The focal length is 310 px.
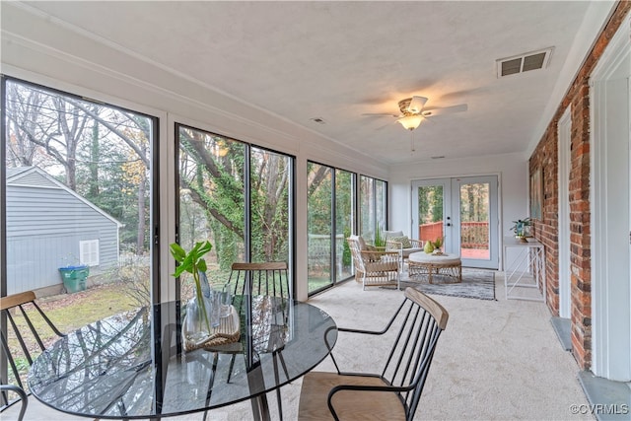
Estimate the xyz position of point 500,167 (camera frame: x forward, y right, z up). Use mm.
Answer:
(6242, 3773, 885)

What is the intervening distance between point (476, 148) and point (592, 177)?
12.5 ft

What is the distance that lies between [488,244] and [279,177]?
494cm

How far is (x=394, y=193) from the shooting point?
7.36 meters

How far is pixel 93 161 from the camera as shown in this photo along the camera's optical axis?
2.15 metres

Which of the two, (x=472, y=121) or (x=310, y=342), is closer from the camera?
(x=310, y=342)

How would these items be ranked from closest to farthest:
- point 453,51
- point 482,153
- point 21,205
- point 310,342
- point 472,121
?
1. point 310,342
2. point 21,205
3. point 453,51
4. point 472,121
5. point 482,153

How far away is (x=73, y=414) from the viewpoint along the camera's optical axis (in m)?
0.90

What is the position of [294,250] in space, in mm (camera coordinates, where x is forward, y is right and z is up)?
(4012, -278, -530)

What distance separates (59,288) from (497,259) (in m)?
6.96

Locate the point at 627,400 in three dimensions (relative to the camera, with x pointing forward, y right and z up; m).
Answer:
(1.76, 1.80, -1.10)

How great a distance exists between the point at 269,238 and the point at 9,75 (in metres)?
2.55

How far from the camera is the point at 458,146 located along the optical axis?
17.6 feet

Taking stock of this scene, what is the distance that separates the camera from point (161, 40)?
6.64 ft

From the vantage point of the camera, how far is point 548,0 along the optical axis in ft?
5.46

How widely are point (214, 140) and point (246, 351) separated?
2.25m

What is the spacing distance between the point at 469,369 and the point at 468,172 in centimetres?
514

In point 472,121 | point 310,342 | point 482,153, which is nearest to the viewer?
point 310,342

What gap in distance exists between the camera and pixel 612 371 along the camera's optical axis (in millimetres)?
1962

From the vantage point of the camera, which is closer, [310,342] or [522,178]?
[310,342]

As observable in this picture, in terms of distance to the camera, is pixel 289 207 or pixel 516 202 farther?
pixel 516 202

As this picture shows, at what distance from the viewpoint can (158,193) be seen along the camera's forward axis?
242cm

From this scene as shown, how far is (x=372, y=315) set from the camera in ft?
11.8
